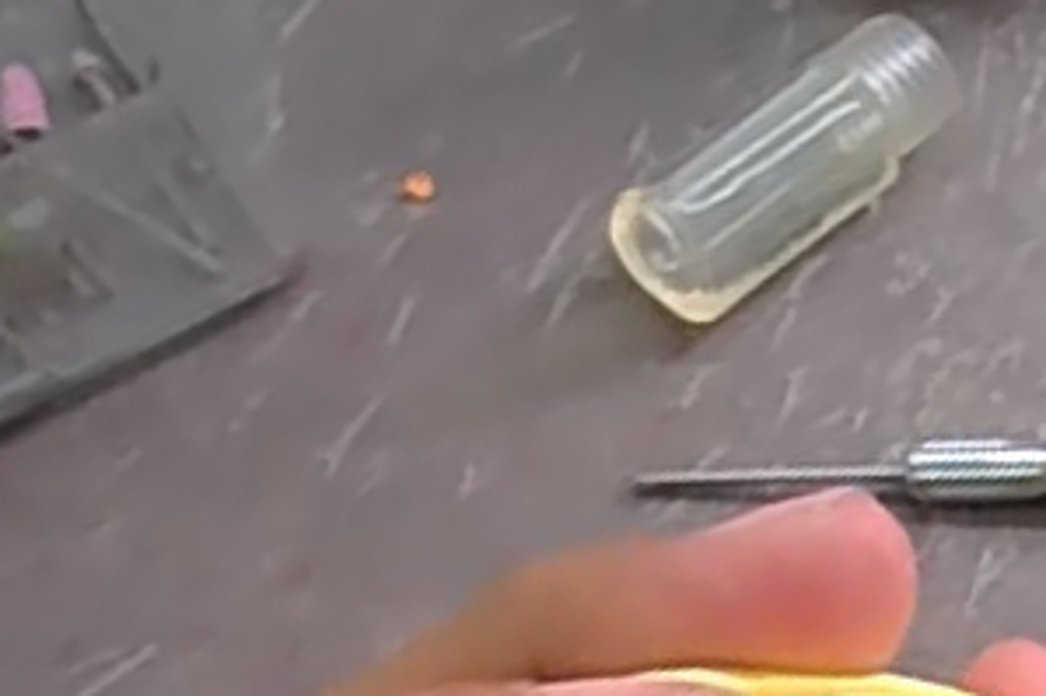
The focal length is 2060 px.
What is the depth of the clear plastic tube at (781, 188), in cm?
25.9
